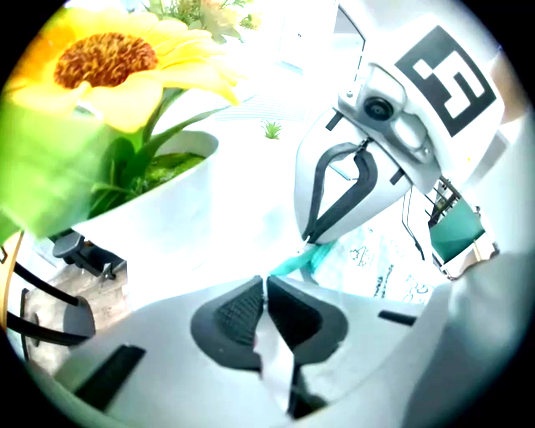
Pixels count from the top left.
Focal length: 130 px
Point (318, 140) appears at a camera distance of 0.084 meters.
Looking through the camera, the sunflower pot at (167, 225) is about 0.044 meters away.
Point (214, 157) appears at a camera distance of 0.055 meters.
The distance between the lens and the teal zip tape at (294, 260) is 0.119 meters.
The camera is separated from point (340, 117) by 0.072 meters.
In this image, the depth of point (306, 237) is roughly 0.115 meters.
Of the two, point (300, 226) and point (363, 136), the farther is point (300, 226).
